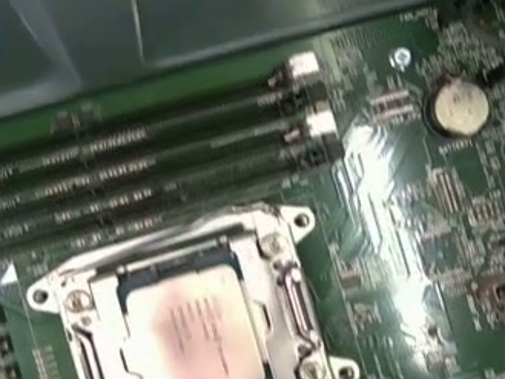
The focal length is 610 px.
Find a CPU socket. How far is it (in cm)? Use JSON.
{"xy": [191, 321], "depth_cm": 20.6}
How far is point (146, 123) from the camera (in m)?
0.215
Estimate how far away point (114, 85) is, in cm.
21.5
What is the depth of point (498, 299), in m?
0.207
